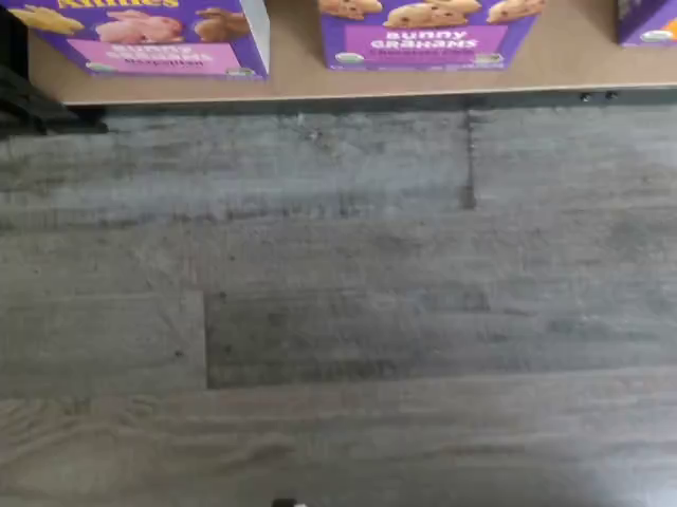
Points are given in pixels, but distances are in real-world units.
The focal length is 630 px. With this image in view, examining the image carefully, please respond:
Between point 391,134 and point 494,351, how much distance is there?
0.209 metres

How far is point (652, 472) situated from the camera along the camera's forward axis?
537 millimetres

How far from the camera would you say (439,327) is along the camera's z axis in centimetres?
54.9

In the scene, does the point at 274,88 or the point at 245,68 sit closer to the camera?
the point at 245,68

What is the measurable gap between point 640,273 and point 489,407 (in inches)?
6.82

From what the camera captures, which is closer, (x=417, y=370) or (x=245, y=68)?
(x=245, y=68)

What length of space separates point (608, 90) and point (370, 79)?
0.190 m

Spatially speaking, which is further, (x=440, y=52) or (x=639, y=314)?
(x=639, y=314)

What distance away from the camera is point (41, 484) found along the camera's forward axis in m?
0.549

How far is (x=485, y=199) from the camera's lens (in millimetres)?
557

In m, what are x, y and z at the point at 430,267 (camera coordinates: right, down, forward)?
(0.072, 0.002, 0.553)

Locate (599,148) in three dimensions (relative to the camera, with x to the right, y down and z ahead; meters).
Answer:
(0.219, -0.101, 0.558)

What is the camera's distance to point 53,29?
0.395 m

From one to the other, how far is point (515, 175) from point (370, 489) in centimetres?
29.7

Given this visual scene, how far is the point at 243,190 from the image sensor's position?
56.2 cm

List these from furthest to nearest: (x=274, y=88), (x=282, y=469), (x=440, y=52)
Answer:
(x=282, y=469) > (x=274, y=88) > (x=440, y=52)

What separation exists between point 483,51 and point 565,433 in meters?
0.318

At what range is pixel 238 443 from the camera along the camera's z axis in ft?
1.794

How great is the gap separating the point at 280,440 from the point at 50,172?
0.311 meters

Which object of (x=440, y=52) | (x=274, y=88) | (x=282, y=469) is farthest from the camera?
(x=282, y=469)

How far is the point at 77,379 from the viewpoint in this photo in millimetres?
554

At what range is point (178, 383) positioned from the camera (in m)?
0.552

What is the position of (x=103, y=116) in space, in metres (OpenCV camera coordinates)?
(-0.215, -0.131, 0.565)
